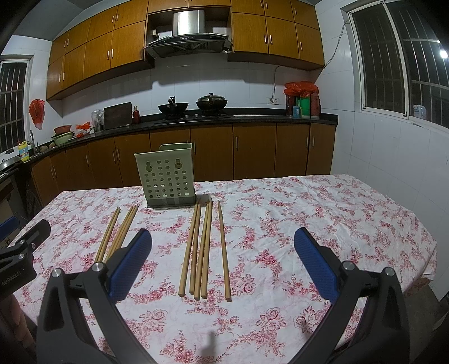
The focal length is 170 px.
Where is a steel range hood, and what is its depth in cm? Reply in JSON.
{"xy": [189, 38], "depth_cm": 121.0}
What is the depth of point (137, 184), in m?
1.606
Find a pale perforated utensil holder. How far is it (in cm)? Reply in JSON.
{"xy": [165, 171], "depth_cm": 38.1}
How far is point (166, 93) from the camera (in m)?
1.791
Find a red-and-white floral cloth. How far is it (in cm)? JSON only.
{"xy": [276, 307], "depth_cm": 17.6}
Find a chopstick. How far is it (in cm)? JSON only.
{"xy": [181, 292], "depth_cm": 20.3}
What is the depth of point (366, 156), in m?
1.172
